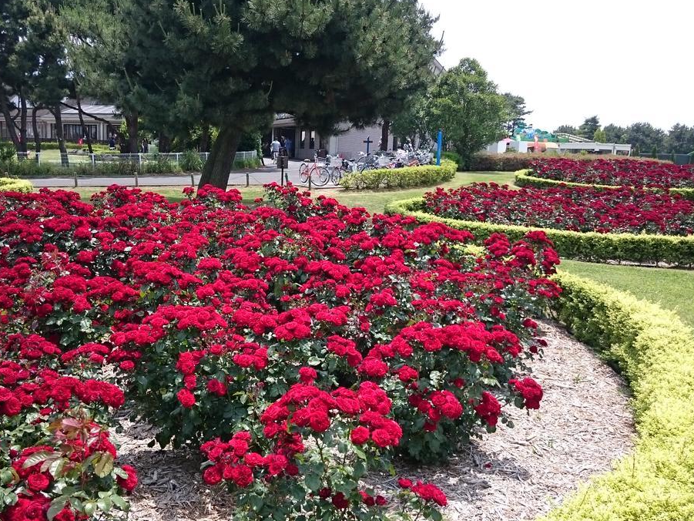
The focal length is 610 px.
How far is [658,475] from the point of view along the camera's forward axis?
3614 millimetres

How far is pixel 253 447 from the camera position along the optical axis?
10.9ft

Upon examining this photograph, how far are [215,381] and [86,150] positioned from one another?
161ft

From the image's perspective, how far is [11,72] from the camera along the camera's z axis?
104 feet

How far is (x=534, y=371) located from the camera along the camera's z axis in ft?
21.2

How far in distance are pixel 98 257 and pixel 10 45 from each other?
106 ft

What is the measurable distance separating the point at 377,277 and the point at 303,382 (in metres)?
1.94

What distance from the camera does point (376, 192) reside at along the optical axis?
23.9 meters

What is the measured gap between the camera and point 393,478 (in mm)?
4207

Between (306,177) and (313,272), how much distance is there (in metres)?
21.5

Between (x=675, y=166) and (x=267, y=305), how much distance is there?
32138mm

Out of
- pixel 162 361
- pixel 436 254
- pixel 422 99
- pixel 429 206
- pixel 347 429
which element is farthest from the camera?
pixel 422 99

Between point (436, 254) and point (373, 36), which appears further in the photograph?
point (373, 36)

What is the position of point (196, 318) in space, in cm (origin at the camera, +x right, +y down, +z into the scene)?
(-92, 36, 366)

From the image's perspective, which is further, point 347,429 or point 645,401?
point 645,401

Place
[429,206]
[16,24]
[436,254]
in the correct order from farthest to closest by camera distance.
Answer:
[16,24] > [429,206] > [436,254]

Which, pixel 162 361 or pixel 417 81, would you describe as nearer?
pixel 162 361

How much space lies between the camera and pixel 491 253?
22.7 feet

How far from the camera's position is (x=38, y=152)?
30347 mm

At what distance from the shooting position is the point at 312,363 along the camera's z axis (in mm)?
3886

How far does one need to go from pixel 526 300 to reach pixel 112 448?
4.43 metres

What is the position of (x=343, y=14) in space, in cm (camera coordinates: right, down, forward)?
(-11, -583, 1483)

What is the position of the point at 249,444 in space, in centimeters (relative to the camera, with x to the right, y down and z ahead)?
(-54, 102, 331)
